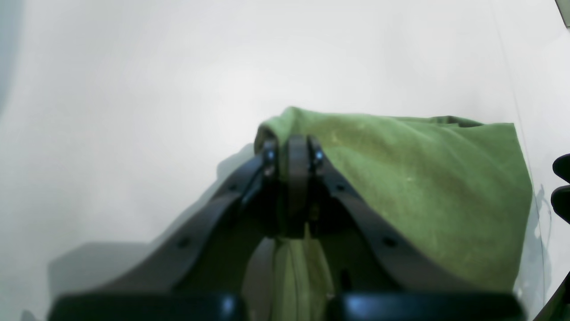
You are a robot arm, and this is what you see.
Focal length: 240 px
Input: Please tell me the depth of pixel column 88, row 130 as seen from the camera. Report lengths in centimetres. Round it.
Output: Looks like 13 centimetres.
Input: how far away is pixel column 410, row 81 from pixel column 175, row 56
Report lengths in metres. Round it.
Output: Around 0.19 metres.
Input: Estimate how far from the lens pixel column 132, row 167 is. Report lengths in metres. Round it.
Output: Around 0.14 metres.
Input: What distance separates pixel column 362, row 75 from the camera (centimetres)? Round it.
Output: Looks like 20 centimetres.
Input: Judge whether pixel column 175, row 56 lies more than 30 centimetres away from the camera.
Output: No.
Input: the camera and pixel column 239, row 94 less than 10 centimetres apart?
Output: No.
